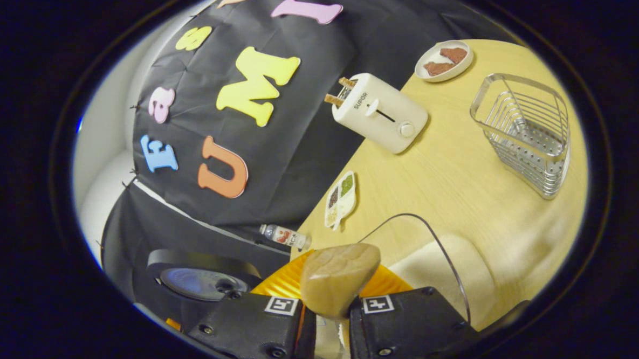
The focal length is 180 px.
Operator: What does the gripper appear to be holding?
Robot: A rounded, light brown object
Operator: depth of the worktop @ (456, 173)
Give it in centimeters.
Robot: 20.6 cm
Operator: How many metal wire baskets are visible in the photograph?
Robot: One
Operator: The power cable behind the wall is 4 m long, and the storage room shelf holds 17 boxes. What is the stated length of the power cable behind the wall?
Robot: 4 m
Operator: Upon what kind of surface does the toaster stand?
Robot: A light wooden tabletop
